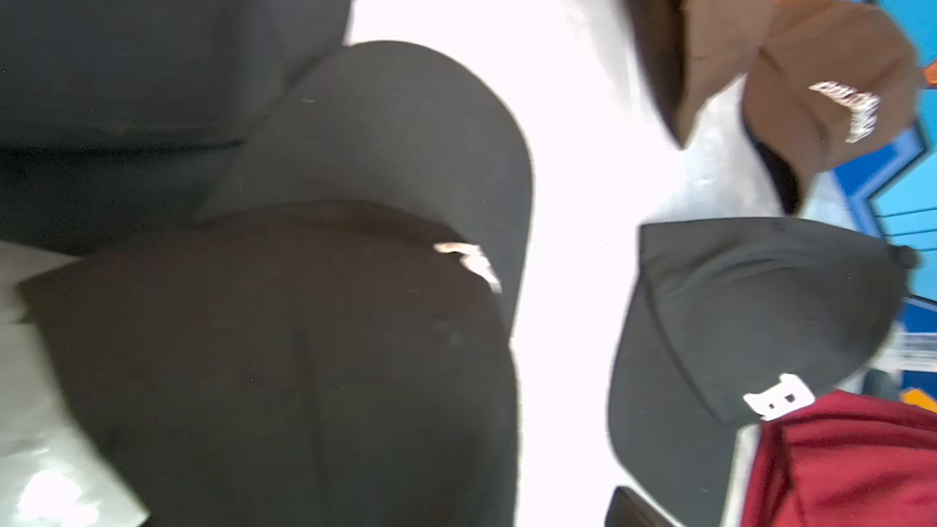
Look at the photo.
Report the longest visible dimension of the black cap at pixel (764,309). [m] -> 0.205 metres.
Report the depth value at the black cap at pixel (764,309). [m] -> 0.279 metres.
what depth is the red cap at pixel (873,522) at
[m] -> 0.306 metres.
